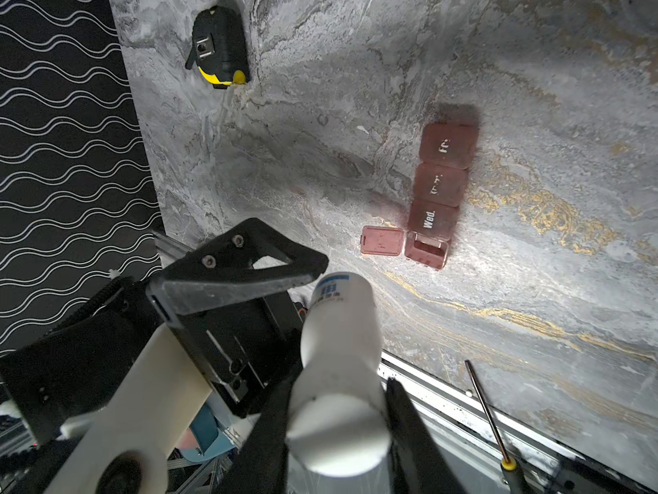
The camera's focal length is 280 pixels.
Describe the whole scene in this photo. A black gripper reaches over a grey marble-look surface with gold veining, holding a white cylindrical object. A reddish-brown pill organiser with one lid open lies on the surface, along with a tape measure and a screwdriver. A black material with white wavy lines is on the left, and a metal rail runs along the lower edge of the surface.
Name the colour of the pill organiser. The pill organiser is reddish-brown.
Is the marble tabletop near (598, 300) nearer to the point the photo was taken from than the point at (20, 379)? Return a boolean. false
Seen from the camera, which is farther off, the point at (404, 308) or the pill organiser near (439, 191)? the point at (404, 308)
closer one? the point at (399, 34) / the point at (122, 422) the point at (122, 422)
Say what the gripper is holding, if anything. A white bottle-shaped object
